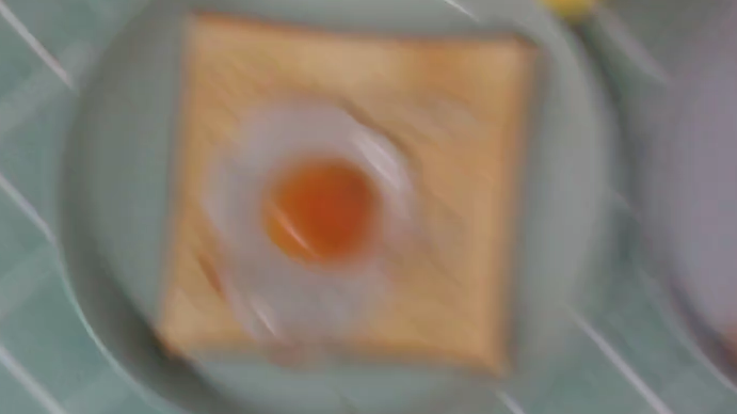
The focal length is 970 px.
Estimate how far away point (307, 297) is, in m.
0.32
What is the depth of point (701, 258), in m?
0.35
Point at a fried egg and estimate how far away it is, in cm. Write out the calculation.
Pixel: (310, 203)
Edge pixels: (256, 339), (349, 114)
Size in the image = sqrt((349 - 256)^2 + (339 - 114)^2) = 243 px
Actual size: about 8.0 cm
Depth = focal length * actual size / size in the image = 970 * 8.0 / 243 = 31.9 cm
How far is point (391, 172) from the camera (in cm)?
32.0
